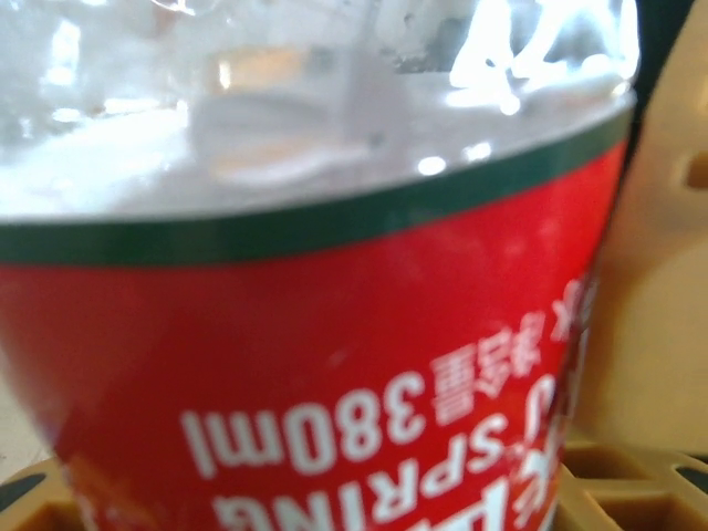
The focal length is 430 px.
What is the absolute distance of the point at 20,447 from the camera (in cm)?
39.9

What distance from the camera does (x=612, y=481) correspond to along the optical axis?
5.9 cm

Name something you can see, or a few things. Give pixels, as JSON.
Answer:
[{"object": "bottle", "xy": [332, 144]}, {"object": "red label", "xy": [278, 355]}, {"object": "dark green band", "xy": [221, 235]}]

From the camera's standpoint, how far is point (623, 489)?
0.190 ft

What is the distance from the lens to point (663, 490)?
0.188 feet

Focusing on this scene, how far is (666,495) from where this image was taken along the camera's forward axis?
5.6 cm

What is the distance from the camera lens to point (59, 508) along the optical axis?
58 mm
